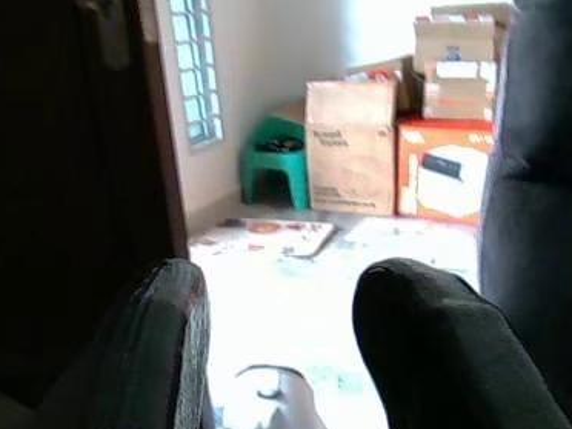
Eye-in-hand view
[INFO] camera range to pixel (189, 277) (centimetres): 9
[INFO] depth reading for pixel (512, 39) (centimetres): 67
[INFO] depth reading for pixel (91, 39) (centimetres): 93
[INFO] estimated depth of pixel (502, 259) (centimetres): 65
[INFO] measured depth of pixel (503, 359) (centimetres): 7
[INFO] which nearer pixel (133, 345) vs pixel (362, 320): pixel (133, 345)
[INFO] range pixel (91, 39) to pixel (502, 259) (centimetres): 67
